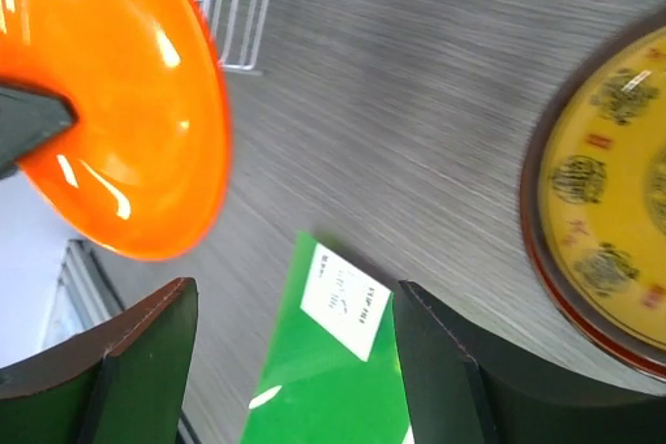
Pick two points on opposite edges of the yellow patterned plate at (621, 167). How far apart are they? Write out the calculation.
True size ~ 13.9 cm
Edge pixels: (619, 35), (619, 357)
Apparent size = 357 - 35 = 322 px
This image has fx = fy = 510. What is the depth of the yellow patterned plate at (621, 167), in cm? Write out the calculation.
Depth = focal length * true size / apparent size = 510 * 13.9 / 322 = 22.0 cm
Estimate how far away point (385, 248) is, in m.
0.333
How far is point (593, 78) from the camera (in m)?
0.228
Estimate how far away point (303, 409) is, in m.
0.377
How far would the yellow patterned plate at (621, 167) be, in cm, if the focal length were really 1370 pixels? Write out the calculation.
Depth = focal length * true size / apparent size = 1370 * 13.9 / 322 = 59.1 cm
